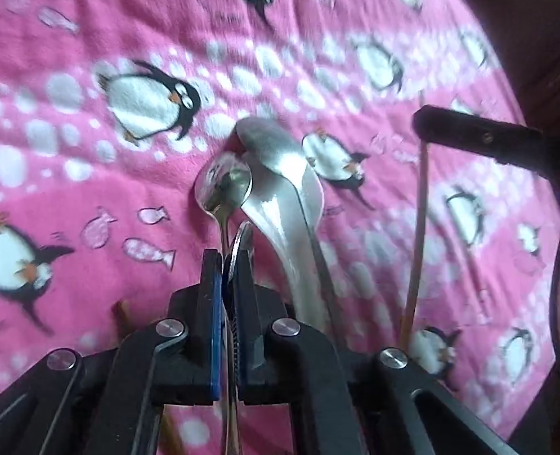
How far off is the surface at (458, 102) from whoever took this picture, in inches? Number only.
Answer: 12.1
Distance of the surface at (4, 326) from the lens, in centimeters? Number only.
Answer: 11.5
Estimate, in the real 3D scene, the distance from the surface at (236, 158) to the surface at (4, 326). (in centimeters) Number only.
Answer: 14.7
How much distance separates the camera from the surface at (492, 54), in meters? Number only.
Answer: 0.353
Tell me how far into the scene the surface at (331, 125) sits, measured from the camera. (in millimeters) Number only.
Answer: 227
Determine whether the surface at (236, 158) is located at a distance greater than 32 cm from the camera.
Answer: nope
